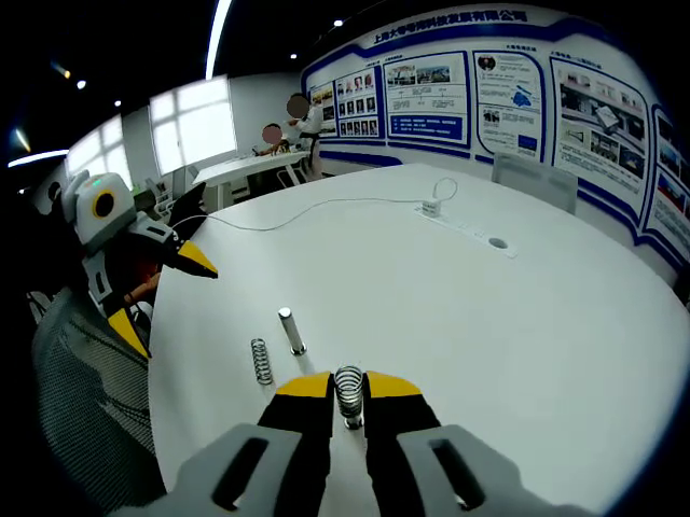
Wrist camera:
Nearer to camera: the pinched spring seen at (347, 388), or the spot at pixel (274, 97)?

The pinched spring seen at (347, 388).

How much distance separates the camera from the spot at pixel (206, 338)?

23.2 centimeters.

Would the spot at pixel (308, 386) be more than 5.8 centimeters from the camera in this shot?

Yep.

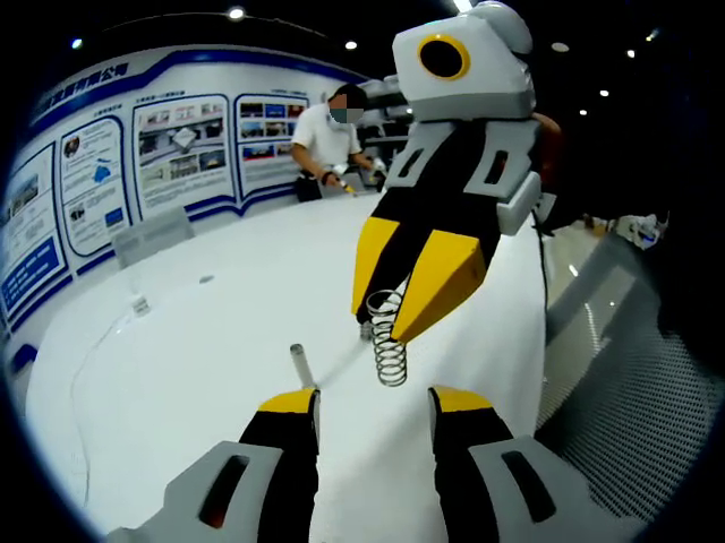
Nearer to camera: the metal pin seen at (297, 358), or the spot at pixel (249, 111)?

The metal pin seen at (297, 358).

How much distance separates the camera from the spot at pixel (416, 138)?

12.8 centimeters.

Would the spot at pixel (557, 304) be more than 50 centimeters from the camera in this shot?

Nope.

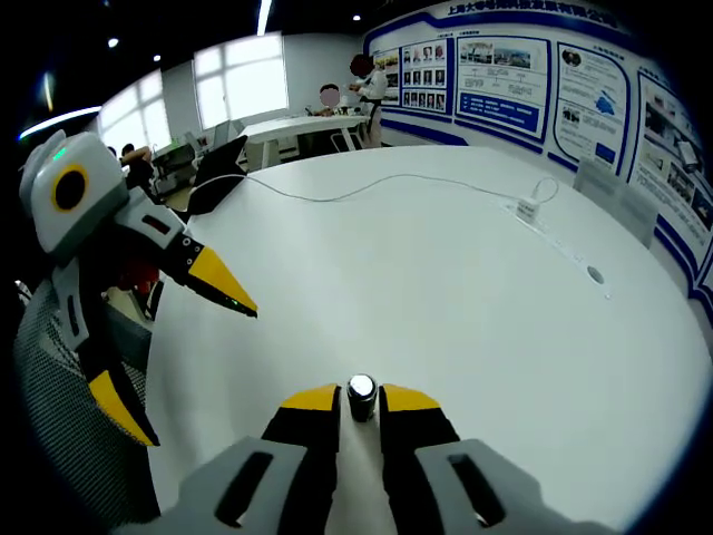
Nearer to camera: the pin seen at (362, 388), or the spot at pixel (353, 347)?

The pin seen at (362, 388).

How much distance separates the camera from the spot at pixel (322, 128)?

174.2 centimeters.

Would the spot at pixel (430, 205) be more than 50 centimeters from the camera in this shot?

Nope.

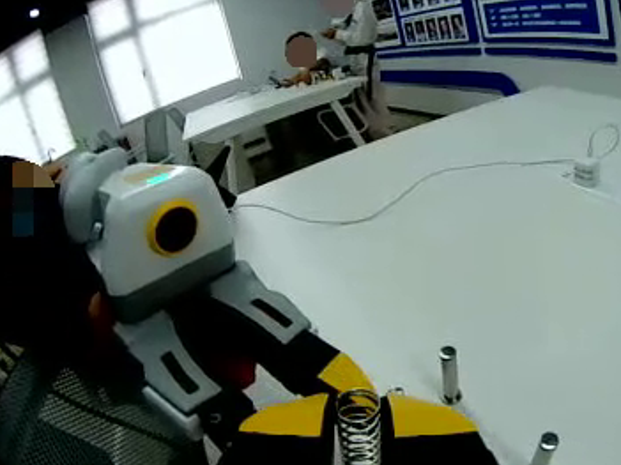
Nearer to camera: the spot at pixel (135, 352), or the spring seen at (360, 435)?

The spring seen at (360, 435).

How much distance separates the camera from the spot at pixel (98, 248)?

16.7 centimeters.

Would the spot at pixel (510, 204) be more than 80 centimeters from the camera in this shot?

Nope.

